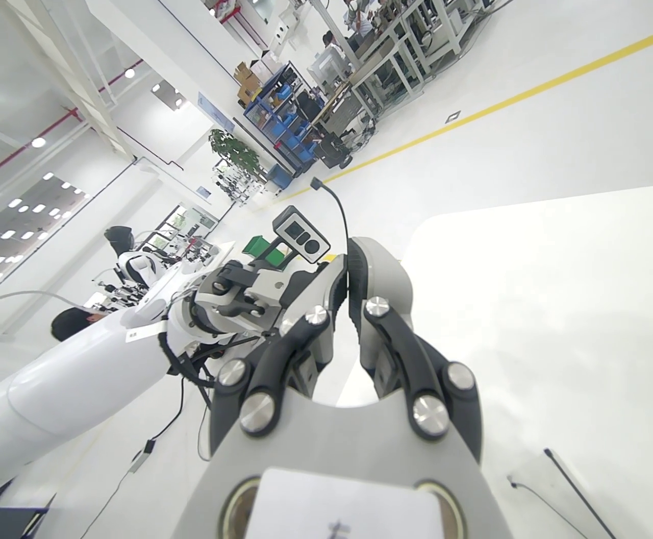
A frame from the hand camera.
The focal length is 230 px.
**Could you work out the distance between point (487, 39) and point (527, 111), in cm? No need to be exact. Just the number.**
194

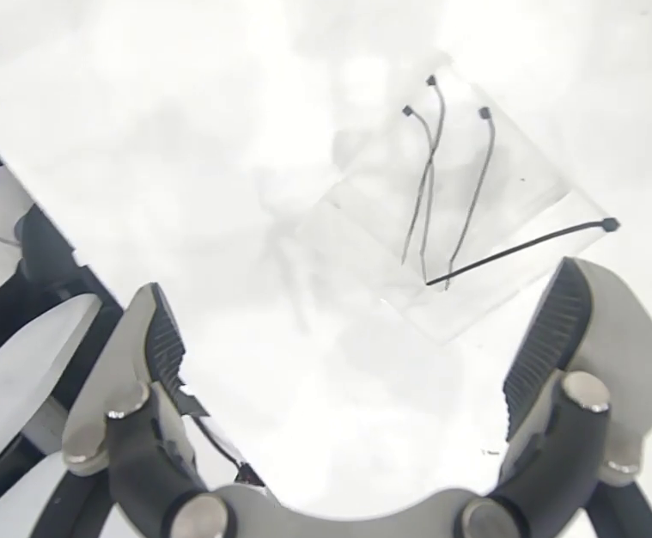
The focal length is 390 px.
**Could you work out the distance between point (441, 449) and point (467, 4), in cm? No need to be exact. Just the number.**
28

